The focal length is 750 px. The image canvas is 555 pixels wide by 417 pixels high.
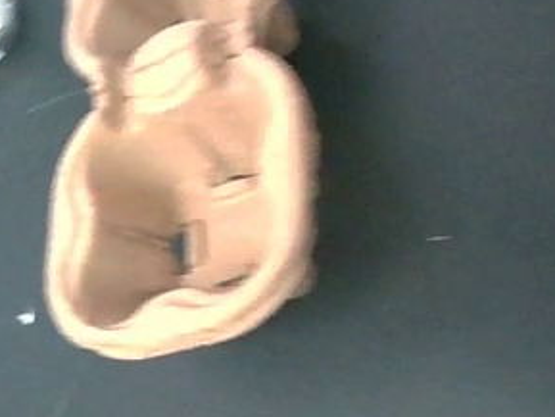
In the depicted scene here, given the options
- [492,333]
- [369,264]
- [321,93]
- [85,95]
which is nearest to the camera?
[492,333]

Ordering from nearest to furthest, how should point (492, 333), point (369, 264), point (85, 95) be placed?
point (492, 333) < point (369, 264) < point (85, 95)

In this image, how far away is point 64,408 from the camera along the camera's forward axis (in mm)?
319

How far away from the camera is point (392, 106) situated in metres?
0.29

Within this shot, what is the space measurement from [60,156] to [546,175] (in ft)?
0.78

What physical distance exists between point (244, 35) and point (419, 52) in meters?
0.07

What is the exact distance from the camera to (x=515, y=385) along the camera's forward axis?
0.732 ft

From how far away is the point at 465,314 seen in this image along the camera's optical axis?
0.24 metres

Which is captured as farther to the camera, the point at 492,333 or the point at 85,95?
the point at 85,95

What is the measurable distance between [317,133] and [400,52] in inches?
1.78

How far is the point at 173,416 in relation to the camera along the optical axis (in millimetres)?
288

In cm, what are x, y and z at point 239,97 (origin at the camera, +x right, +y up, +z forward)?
(-1.3, 4.0, 27.7)

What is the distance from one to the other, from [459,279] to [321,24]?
134 mm

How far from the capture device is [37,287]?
356 millimetres

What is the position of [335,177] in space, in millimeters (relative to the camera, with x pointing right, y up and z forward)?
(23, 12, 290)

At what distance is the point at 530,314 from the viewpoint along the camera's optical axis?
0.23 m

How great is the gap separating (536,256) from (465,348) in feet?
0.12

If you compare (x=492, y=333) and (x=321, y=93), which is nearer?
(x=492, y=333)

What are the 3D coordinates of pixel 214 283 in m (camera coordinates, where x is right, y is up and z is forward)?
(-0.024, -0.029, 0.292)

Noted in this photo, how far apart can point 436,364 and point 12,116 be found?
0.28 m

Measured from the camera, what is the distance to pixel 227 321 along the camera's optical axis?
0.23m

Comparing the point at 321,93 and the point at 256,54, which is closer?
the point at 256,54

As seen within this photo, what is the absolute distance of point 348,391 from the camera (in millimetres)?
253
